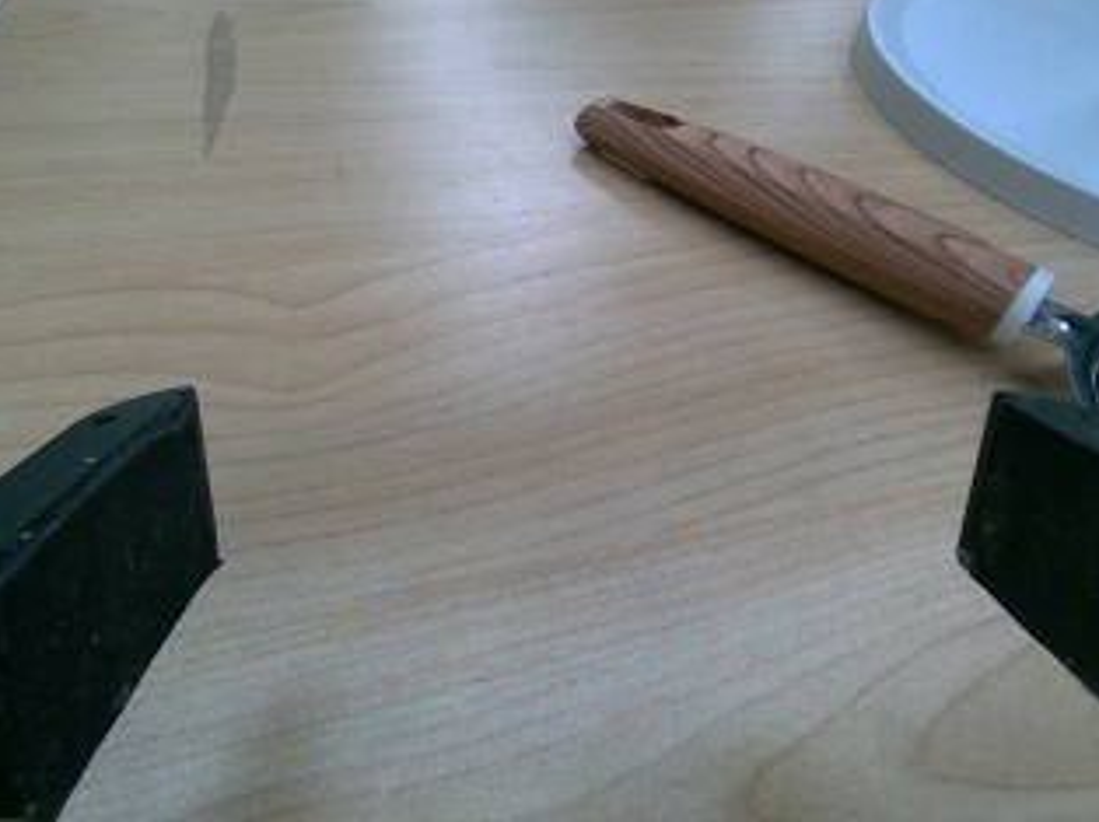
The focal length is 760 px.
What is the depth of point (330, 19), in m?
0.263
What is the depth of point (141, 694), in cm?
11.2
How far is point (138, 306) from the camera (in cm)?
16.5
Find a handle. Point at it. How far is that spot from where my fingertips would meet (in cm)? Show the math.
Where the fingertips would meet: at (575, 416), depth ≈ 11.2 cm
Handle: at (908, 253), depth ≈ 16.5 cm
Forward = object depth − fingertip depth = 16.5 − 11.2 = 5.3 cm
Right of the fingertips ≈ 7.7 cm
Down from the fingertips ≈ -3.4 cm
Total distance = √(forward² + right² + down²) = √(5.3² + 7.7² + (-3.4)²) = 9.9 cm
